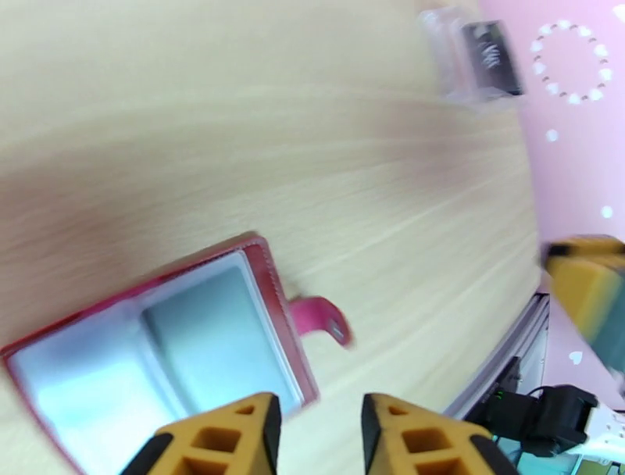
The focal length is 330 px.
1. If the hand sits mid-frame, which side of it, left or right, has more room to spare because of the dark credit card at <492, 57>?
Left
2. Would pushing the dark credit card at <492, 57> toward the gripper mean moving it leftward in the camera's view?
Yes
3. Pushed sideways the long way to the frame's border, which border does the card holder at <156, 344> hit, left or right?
Right
